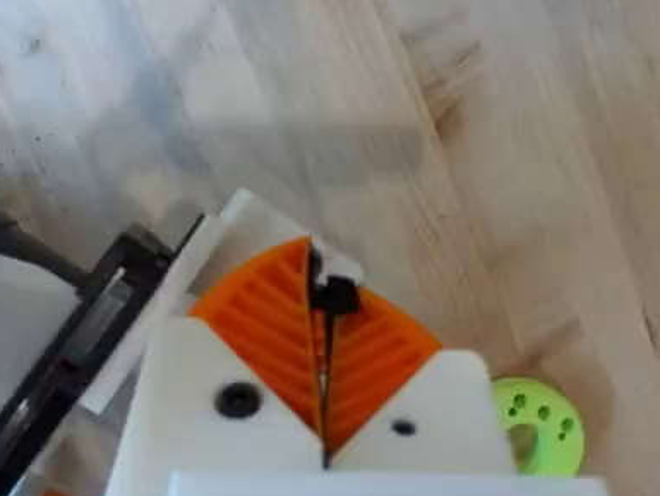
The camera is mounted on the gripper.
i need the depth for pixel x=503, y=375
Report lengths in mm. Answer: 424
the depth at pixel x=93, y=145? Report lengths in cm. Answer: 36.4
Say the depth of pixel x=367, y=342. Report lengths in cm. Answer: 16.6
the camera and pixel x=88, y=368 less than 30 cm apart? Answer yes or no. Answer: yes
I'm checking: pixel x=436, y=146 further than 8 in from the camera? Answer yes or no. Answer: yes
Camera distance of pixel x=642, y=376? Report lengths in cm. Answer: 44.0
